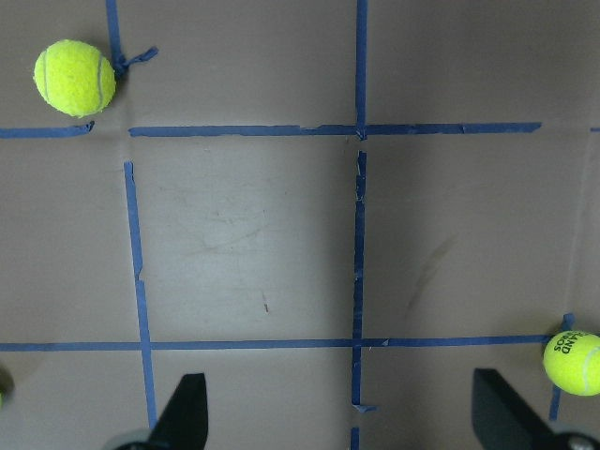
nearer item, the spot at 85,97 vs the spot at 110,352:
The spot at 85,97.
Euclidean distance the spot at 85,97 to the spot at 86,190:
111 mm.
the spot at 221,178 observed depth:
452 mm.
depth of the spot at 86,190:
452 mm.
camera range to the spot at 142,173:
449 mm.
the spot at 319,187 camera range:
455 mm.
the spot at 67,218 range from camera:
459 mm.
